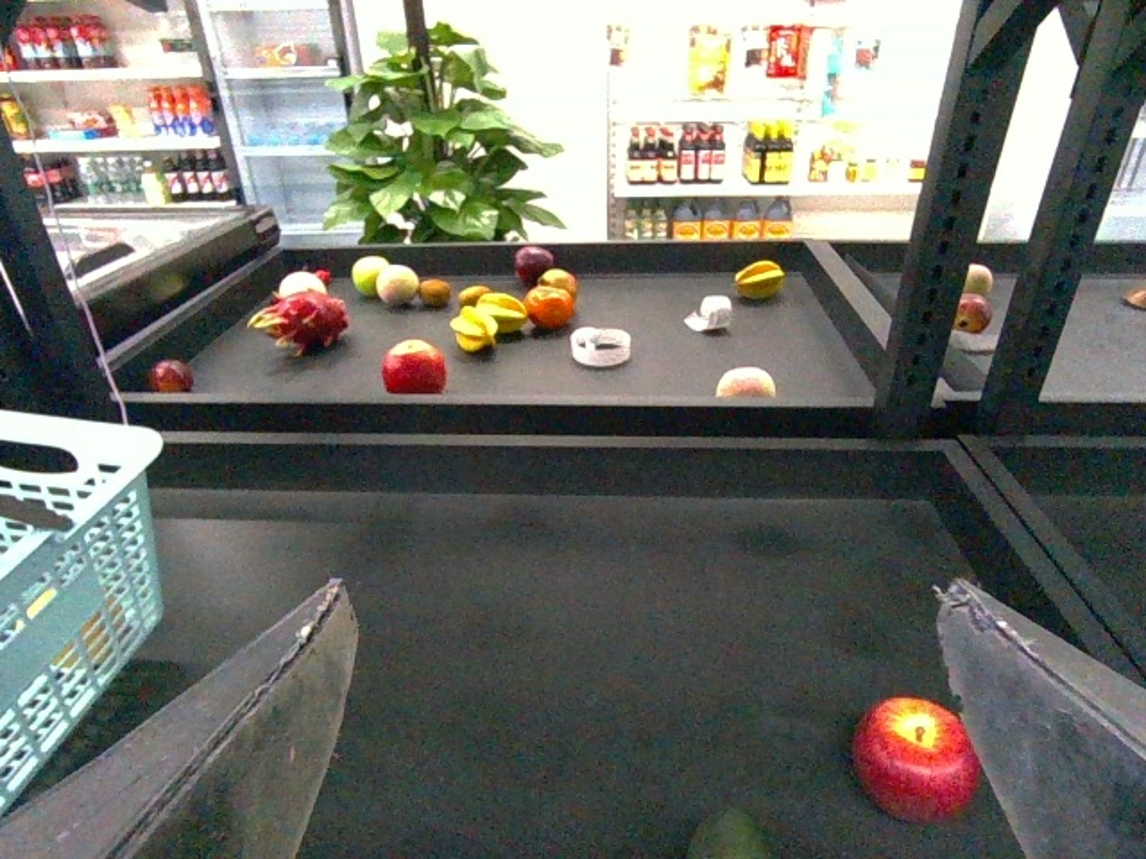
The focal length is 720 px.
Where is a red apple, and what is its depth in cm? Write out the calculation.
Pixel: (914, 752)
Edges: (915, 698), (915, 820)
Size in the image = 820 - 698 = 122 px
Actual size ~ 8.0 cm
Distance from the camera = focal length * actual size / size in the image = 720 * 8.0 / 122 = 47.2 cm
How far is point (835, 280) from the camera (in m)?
1.328
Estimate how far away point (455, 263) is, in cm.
158.8
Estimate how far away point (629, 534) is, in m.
0.788
